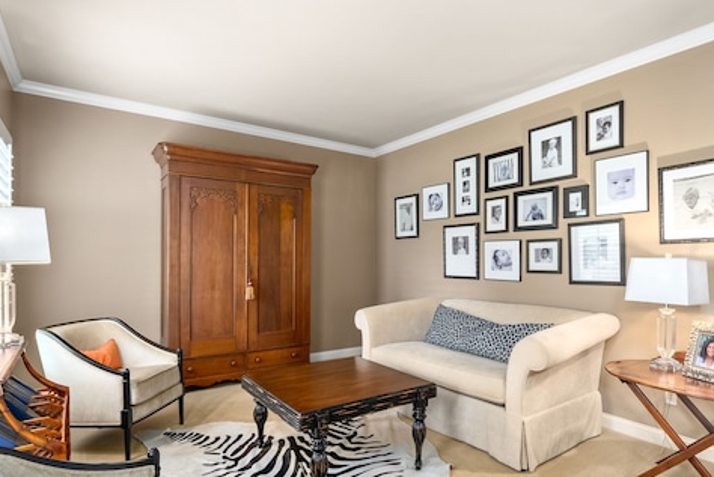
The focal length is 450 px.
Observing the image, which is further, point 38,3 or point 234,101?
point 234,101

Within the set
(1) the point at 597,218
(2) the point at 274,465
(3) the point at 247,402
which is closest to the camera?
(2) the point at 274,465

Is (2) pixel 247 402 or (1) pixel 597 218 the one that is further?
(2) pixel 247 402

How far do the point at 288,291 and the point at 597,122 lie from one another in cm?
308

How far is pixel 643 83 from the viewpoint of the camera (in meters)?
2.90

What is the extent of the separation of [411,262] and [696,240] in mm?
2822

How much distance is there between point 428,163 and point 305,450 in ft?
10.2

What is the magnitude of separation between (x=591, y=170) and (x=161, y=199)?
12.0ft

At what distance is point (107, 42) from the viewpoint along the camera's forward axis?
309 cm

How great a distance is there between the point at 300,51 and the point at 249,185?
5.04ft

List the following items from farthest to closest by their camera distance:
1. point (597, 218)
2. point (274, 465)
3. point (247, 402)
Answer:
point (247, 402) → point (597, 218) → point (274, 465)

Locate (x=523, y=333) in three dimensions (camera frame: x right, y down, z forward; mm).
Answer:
(1167, 662, 3031)

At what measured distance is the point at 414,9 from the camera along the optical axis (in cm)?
254

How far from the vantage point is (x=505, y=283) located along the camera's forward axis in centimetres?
385

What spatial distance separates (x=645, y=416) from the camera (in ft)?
9.16

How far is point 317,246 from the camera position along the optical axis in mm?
5213

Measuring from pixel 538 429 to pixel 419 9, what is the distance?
249 cm

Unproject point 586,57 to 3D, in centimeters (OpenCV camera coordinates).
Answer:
(160, -125, 302)

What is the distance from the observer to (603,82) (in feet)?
10.3

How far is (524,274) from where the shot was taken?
367 cm

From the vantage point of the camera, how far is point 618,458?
101 inches

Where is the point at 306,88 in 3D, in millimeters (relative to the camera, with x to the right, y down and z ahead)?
(-395, -1225, 3745)

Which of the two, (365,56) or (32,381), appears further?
(32,381)
